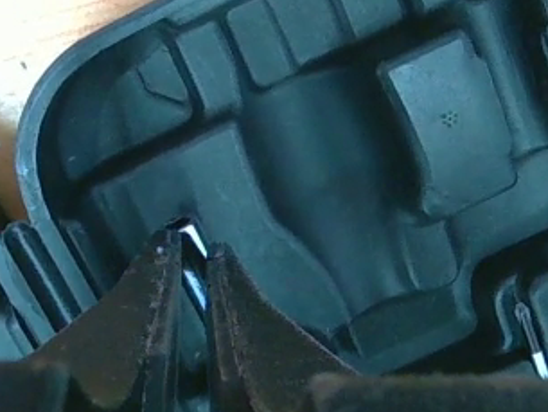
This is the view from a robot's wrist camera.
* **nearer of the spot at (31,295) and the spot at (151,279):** the spot at (151,279)
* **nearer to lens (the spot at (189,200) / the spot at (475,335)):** the spot at (189,200)
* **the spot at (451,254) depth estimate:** 7.0 inches
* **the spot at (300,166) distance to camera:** 6.4 inches
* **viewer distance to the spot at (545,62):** 6.1 inches
